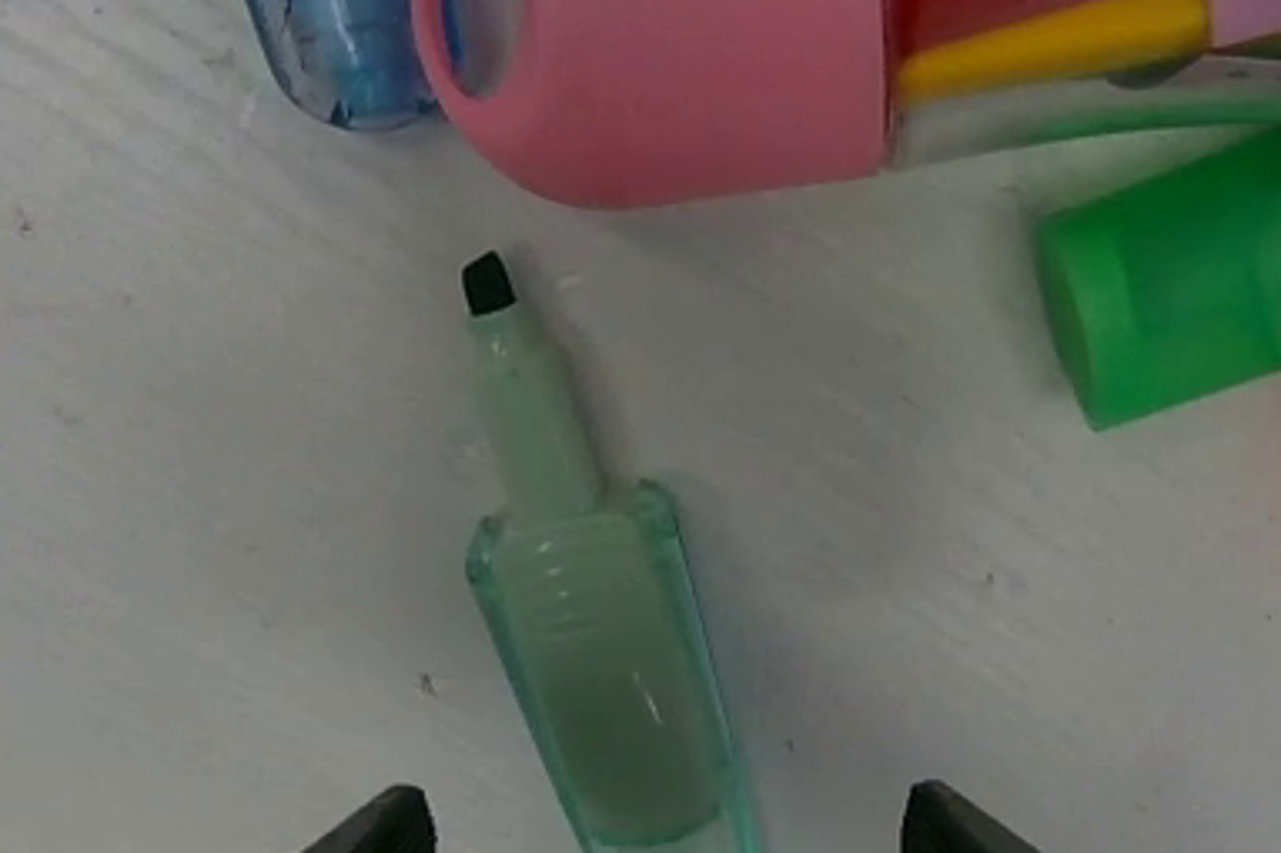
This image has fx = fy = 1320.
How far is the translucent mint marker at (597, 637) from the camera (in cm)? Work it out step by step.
Real size ≈ 2.6 cm
Edge pixels: (504, 661), (698, 611)
Apparent size = √((698 − 504)² + (661 − 611)²) = 200 px
Distance from the camera = focal length × real size / apparent size = 1320 × 2.6 / 200 = 17.2 cm
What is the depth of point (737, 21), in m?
0.11
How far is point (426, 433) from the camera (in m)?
0.17
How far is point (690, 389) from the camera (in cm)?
16.3
